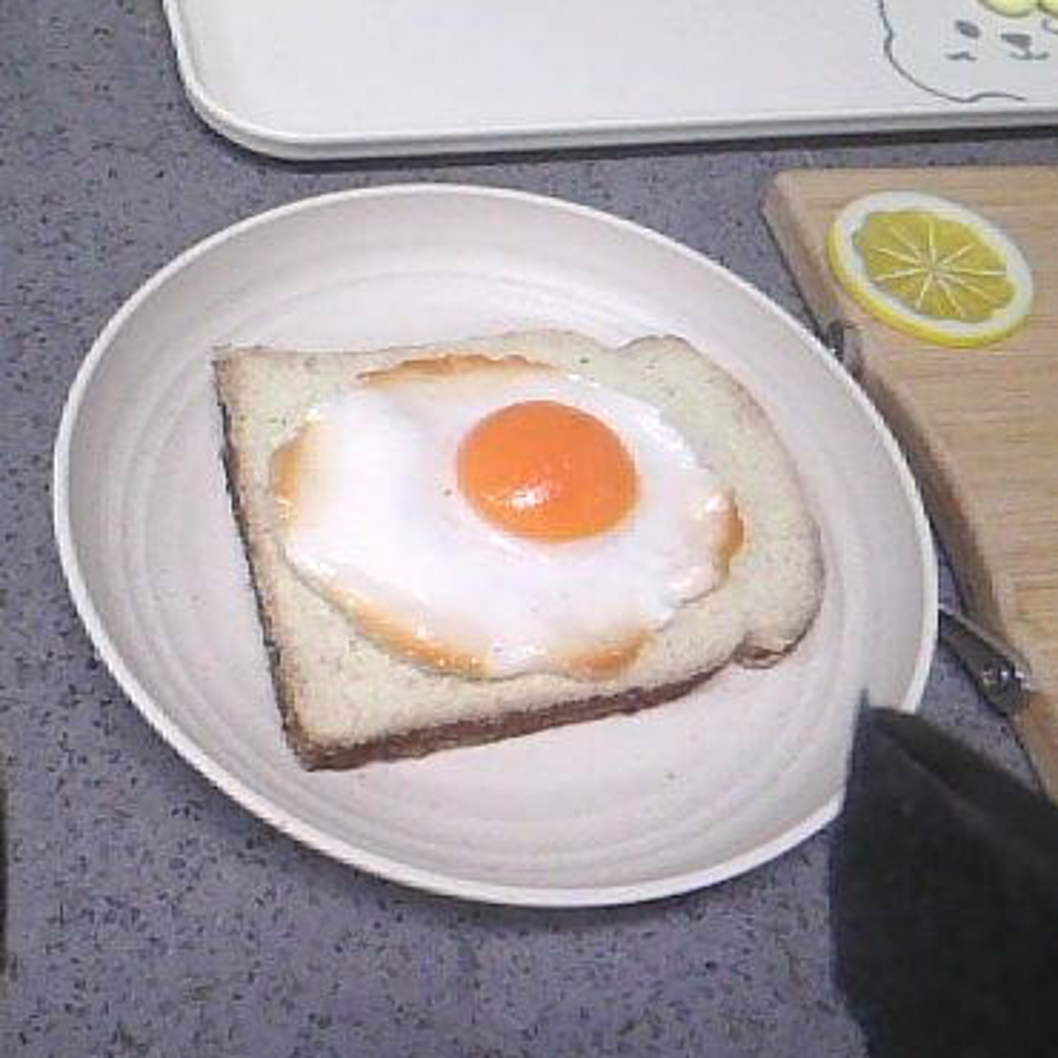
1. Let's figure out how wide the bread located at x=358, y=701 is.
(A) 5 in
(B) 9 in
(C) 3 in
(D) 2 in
A
